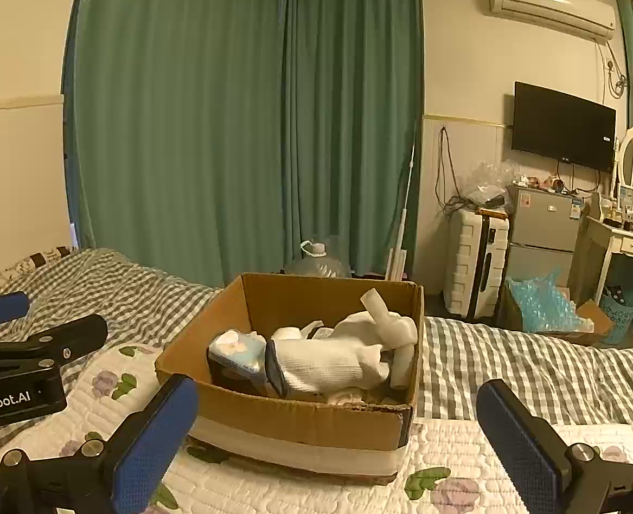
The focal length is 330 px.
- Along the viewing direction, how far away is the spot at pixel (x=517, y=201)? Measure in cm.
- about 145.9 centimeters
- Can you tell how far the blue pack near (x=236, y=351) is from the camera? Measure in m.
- about 0.330 meters
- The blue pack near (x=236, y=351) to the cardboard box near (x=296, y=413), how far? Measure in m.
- about 0.133 meters
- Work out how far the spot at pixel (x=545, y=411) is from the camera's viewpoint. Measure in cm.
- about 29.6 centimeters
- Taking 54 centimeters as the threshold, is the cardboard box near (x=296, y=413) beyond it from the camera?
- no
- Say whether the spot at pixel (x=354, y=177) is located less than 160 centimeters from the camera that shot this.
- no
